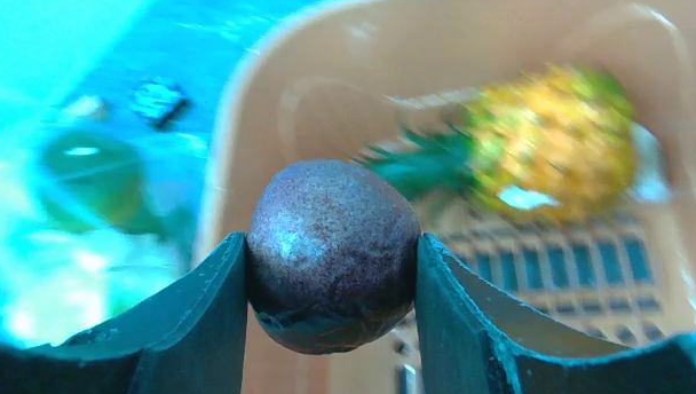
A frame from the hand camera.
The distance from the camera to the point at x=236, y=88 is 30.3 centimeters.
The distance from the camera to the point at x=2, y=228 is 35.4 centimeters.
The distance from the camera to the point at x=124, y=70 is 63.0 centimeters.
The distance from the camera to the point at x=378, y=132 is 38.5 centimeters.
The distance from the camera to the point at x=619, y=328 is 31.1 centimeters.
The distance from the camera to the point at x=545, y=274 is 33.8 centimeters.
